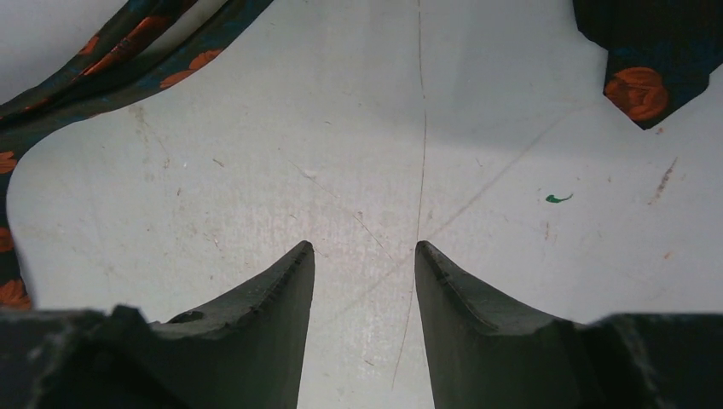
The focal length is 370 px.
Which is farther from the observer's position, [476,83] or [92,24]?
[92,24]

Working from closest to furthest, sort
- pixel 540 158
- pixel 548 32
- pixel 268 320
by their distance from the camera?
pixel 268 320 < pixel 548 32 < pixel 540 158

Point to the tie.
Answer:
[118, 60]

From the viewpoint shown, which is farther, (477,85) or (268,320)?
(477,85)

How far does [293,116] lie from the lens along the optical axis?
19.8 cm

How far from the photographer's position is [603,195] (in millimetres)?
182

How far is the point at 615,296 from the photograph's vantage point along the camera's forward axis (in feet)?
0.657

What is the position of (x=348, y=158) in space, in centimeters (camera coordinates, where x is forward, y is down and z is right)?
(20.1, -2.5, -0.9)

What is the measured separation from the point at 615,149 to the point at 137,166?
10.57 inches

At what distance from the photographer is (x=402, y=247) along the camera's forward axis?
21.5 centimetres

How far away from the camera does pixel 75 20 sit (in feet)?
0.661

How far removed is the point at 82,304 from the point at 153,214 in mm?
123

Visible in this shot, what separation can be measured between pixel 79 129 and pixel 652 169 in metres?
0.322

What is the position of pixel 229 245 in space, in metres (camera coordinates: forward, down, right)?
(0.239, 0.027, -0.088)

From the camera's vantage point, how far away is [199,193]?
0.228 m

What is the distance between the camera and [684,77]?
13.9 centimetres

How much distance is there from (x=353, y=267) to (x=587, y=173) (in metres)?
0.137

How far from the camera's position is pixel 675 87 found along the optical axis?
5.57 inches
